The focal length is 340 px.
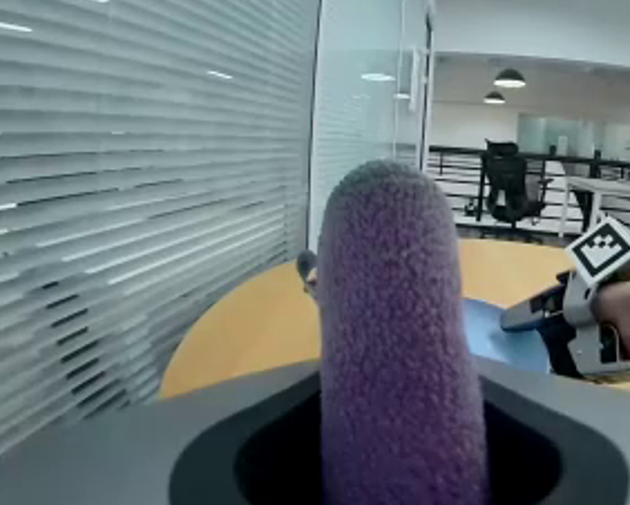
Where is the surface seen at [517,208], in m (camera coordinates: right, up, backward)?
(1.905, 0.366, -2.805)

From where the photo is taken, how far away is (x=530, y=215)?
9.345ft

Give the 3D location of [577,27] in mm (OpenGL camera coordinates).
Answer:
(2897, 2471, -2499)

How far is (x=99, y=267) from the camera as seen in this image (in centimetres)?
42.0

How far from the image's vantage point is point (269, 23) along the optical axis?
0.608 m

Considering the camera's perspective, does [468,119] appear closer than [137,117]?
No

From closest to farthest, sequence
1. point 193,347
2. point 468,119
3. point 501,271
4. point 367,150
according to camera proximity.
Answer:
1. point 193,347
2. point 501,271
3. point 367,150
4. point 468,119

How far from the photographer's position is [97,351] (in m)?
0.432

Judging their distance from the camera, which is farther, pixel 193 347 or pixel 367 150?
pixel 367 150

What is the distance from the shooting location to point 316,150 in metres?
0.923

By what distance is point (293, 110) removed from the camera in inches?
30.63

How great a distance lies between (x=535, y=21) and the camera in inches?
106.10

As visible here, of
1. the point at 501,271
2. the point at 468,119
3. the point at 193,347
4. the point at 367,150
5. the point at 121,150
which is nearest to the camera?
the point at 121,150

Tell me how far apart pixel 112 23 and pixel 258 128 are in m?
0.362

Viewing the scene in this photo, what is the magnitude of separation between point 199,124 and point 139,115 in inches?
4.74

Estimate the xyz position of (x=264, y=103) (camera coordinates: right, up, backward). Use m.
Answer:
(-0.114, 0.307, -0.670)

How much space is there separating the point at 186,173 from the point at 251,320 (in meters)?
0.253

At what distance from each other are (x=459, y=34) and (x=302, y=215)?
3675 mm

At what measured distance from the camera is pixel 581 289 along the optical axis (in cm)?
26.9

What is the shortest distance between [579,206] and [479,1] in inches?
109.91

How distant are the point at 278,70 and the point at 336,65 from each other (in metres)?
0.345

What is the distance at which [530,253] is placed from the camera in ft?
2.655

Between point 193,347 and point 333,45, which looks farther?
point 333,45
